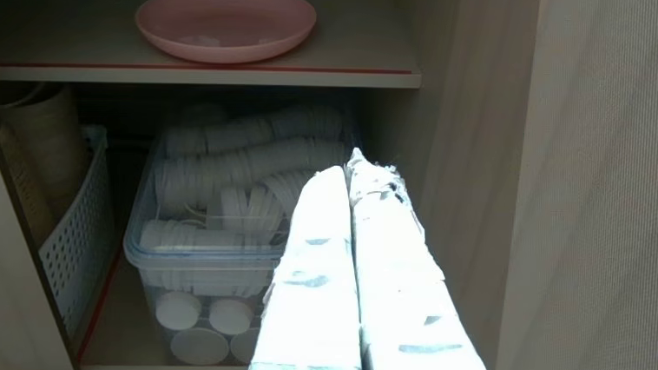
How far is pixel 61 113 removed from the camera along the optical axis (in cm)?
77.0

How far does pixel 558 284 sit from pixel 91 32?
22.06 inches

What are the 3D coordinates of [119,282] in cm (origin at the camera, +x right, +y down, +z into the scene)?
(-33.5, 15.7, 87.1)

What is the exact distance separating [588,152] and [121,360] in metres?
0.652

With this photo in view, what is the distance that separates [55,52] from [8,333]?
1.073 feet

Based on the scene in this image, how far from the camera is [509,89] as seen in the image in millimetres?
372

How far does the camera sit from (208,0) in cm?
69.4

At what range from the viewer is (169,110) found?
89.0cm

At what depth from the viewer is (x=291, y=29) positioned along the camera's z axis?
638 mm

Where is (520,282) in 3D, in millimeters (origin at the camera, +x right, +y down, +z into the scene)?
(125, 64, 368)

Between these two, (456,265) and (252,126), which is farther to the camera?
(252,126)

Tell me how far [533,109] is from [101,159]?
698 mm

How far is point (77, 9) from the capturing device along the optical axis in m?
0.691

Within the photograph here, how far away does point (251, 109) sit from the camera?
930 millimetres

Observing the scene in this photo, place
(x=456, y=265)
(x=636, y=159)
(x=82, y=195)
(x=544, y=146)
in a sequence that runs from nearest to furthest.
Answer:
(x=636, y=159), (x=544, y=146), (x=456, y=265), (x=82, y=195)

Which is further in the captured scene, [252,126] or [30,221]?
[252,126]

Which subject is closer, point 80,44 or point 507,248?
point 507,248

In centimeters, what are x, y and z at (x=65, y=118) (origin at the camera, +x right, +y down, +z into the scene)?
(-37.4, -9.4, 78.0)

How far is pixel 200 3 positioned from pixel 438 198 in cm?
39.5

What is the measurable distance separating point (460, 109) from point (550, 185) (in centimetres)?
13.7

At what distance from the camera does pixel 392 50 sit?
24.73 inches

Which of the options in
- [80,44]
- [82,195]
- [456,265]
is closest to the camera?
[456,265]

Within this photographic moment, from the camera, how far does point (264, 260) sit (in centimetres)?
64.4
